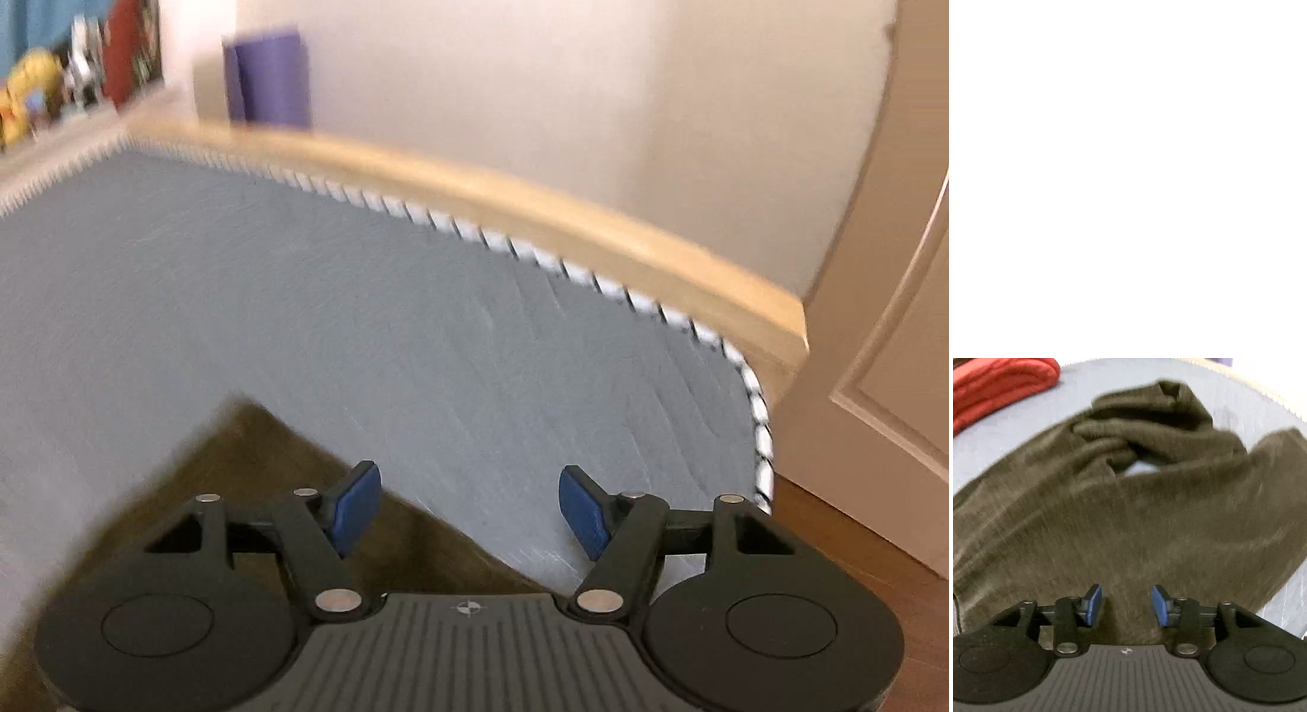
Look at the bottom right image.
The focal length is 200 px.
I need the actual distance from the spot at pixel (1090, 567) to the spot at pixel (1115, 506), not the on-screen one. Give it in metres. 0.075 m
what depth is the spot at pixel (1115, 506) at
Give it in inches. 9.2 in
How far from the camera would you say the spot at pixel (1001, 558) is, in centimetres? 20.0 cm
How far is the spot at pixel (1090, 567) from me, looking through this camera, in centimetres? 20.7 cm
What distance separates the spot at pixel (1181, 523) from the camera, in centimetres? 23.4 cm
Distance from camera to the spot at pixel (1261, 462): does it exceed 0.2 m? yes
